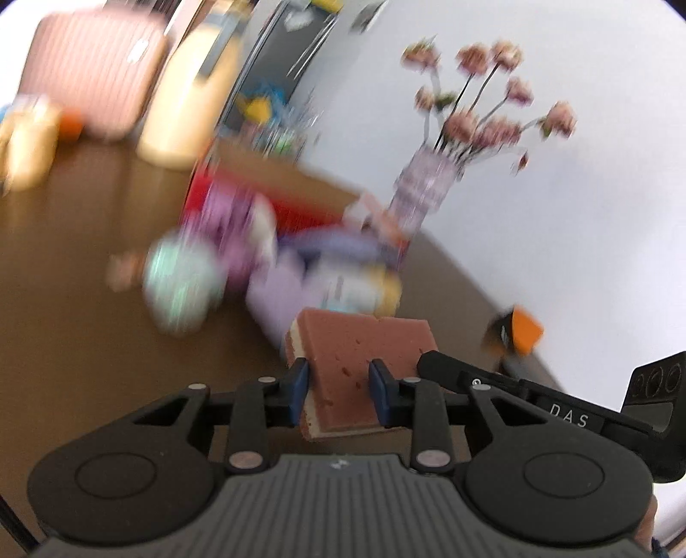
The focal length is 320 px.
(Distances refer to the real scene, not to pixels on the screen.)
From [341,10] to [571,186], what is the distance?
299.2cm

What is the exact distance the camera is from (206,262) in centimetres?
23.3

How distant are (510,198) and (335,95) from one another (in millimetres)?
1611

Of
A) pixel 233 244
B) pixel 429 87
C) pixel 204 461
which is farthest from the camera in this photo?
pixel 429 87

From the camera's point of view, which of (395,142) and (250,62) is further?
(250,62)

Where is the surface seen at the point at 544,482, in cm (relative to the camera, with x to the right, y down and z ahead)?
(3.9, 3.8, 4.4)

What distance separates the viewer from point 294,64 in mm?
2529

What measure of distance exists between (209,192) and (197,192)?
0.08 m

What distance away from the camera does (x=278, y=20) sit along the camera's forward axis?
2.19 m

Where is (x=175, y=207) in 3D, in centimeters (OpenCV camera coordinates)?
(-22.1, -10.4, 37.8)

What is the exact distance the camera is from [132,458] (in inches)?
1.96

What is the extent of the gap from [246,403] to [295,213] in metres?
0.34

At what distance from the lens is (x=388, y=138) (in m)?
1.33

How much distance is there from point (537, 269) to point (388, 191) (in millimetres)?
739

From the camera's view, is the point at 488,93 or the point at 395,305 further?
the point at 488,93

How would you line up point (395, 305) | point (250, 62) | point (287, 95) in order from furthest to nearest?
point (287, 95) > point (250, 62) > point (395, 305)

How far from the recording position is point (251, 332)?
276 mm

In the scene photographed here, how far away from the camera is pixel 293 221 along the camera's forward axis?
40.2 cm

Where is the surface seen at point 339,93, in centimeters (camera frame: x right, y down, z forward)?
(-1.2, -128.5, 186.2)

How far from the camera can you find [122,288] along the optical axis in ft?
0.76

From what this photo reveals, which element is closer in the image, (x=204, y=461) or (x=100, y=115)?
(x=204, y=461)

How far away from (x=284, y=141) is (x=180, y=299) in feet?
6.84

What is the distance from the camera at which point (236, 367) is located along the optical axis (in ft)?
0.78
